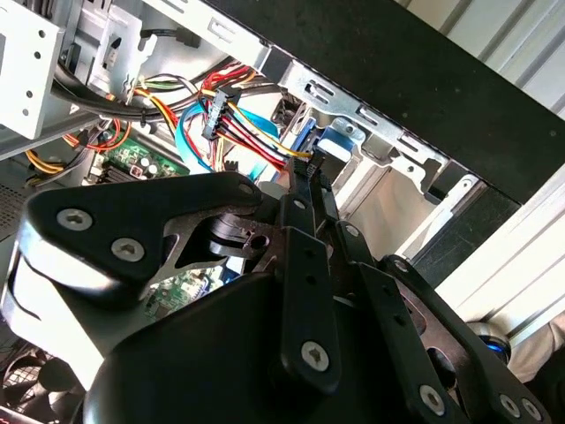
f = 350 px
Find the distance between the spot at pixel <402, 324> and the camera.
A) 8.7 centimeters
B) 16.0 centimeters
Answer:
A
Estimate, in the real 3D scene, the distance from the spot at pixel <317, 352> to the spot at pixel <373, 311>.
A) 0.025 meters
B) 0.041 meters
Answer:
A
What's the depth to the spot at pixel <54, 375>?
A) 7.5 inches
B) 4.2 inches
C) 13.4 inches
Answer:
C
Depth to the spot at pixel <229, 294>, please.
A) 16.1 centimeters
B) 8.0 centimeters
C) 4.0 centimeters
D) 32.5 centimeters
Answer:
B
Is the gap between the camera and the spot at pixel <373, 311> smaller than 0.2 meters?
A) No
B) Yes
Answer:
B
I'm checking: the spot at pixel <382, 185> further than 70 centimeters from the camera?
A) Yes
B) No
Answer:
B
